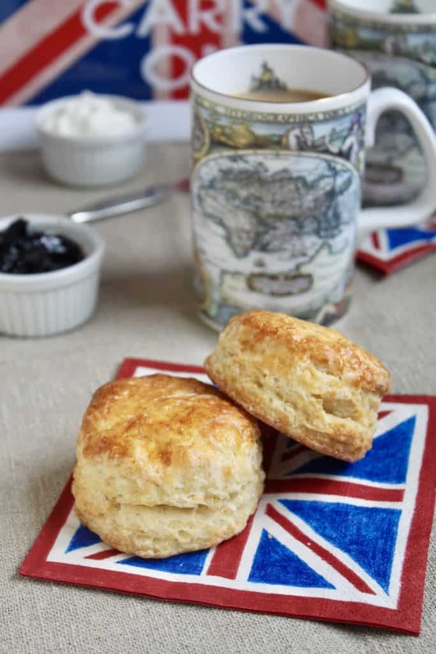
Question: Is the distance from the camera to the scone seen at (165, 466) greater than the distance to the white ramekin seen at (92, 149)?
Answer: nope

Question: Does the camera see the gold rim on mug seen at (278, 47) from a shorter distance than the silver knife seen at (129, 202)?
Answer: yep

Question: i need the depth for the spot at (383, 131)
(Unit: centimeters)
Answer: The depth is 64.1 centimeters.

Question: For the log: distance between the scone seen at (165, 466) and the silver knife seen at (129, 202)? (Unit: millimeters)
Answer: approx 261 millimeters

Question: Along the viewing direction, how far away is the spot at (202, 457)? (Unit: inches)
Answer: Close to 17.5 inches.

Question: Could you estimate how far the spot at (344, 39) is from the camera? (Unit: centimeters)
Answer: About 63.1 centimeters from the camera.

